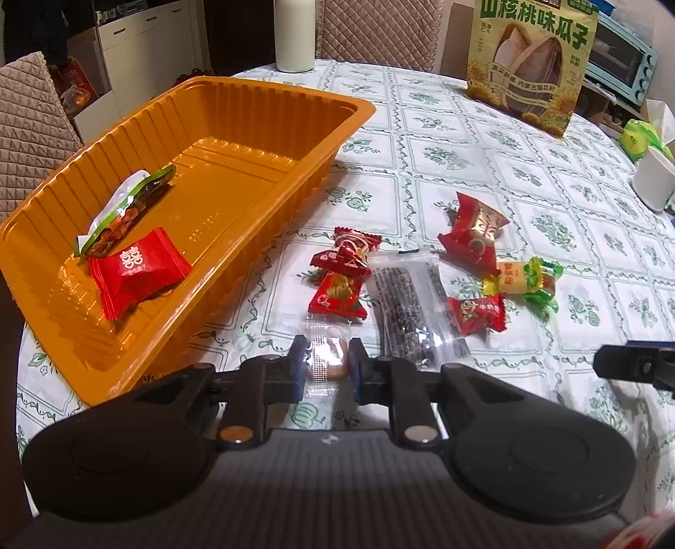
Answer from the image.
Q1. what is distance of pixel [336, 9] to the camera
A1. Approximately 0.815 meters.

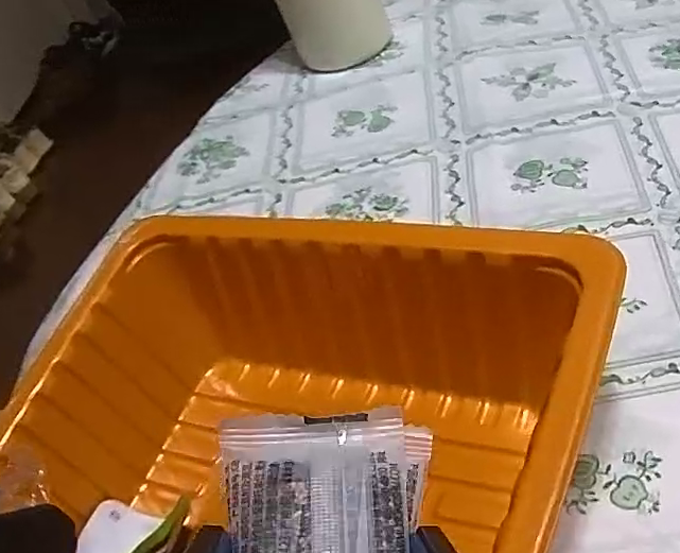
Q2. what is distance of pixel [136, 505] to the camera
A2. Approximately 0.316 meters.

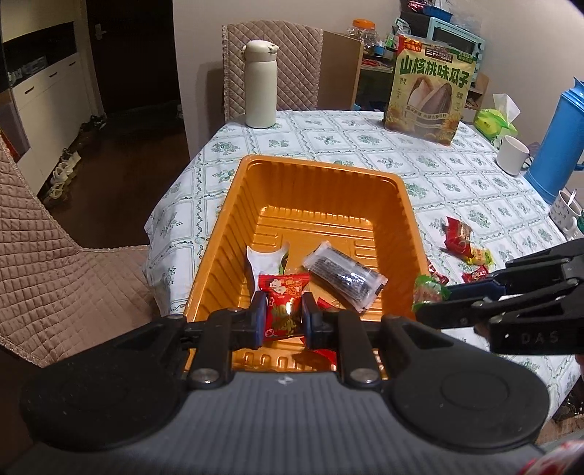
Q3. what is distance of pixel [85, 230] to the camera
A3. Approximately 1.291 meters.

